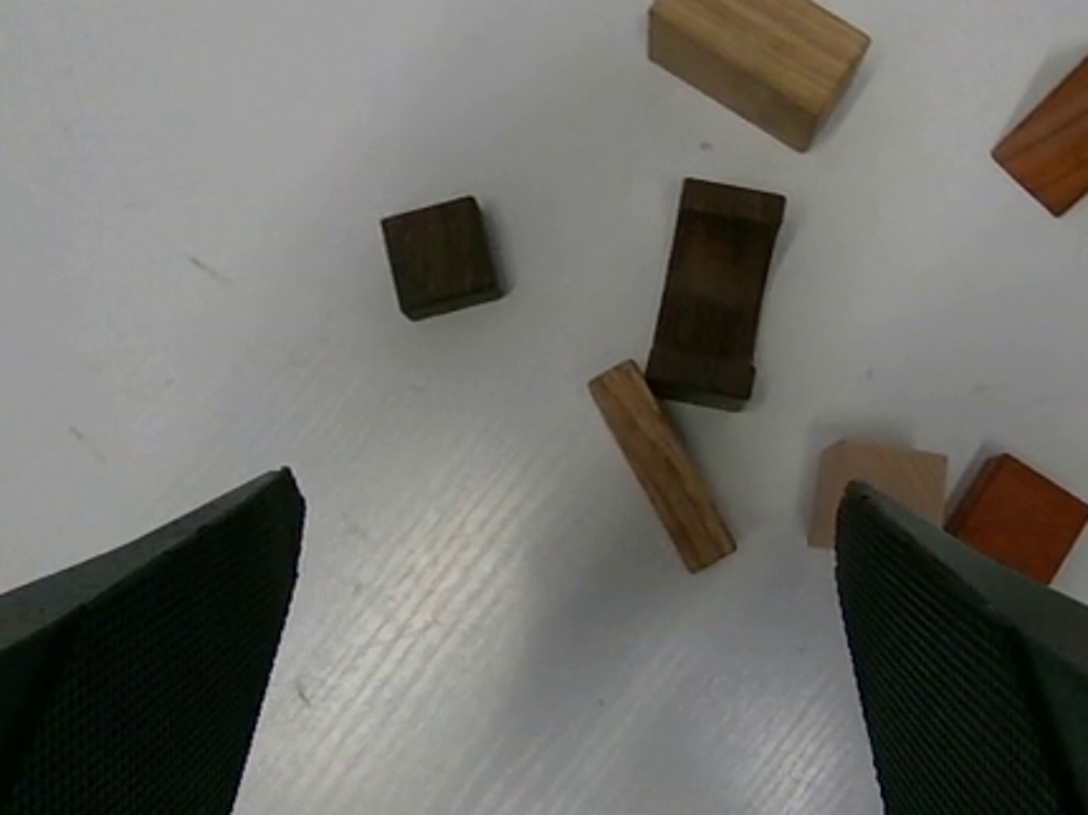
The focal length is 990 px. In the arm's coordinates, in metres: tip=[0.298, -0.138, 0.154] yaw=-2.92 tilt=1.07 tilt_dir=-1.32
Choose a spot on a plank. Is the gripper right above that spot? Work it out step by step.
Plank: at (659, 459)
Spot straight below the gripper: (609, 529)
Error right in the image ≈ 0.015 m
Error up in the image ≈ 0.018 m
Image right, in the arm's axes = (cos(yaw), sin(yaw)) = (cos(-2.92), sin(-2.92)) = (-0.976, -0.220)
Image up, in the arm's axes = (-sin(yaw), cos(yaw)) = (0.220, -0.976)
Move = error right × image right + error up × image up = 0.015 × (-0.976, -0.220) + 0.018 × (0.220, -0.976) = (-0.011, -0.021) m
New position = tip + move = (0.298, -0.138) + (-0.011, -0.021) = (0.287, -0.159) m
Length of the move = √((-0.011)² + (-0.021)²) = 0.024 m
Lined up (within 0.02 m)? 0.024 ≥ 0.02, so no
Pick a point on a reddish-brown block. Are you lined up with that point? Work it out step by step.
Reddish-brown block: at (1018, 517)
Spot straight below the gripper: (609, 529)
Error right in the image ≈ 0.117 m
Error up in the image ≈ 0.004 m
Image right, in the arm's axes = (cos(yaw), sin(yaw)) = (cos(-2.92), sin(-2.92)) = (-0.976, -0.220)
Image up, in the arm's axes = (-sin(yaw), cos(yaw)) = (0.220, -0.976)
Move = error right × image right + error up × image up = 0.117 × (-0.976, -0.220) + 0.004 × (0.220, -0.976) = (-0.113, -0.030) m
New position = tip + move = (0.298, -0.138) + (-0.113, -0.030) = (0.185, -0.168) m
Length of the move = √((-0.113)² + (-0.030)²) = 0.117 m
Lined up (within 0.02 m)? 0.117 ≥ 0.02, so no
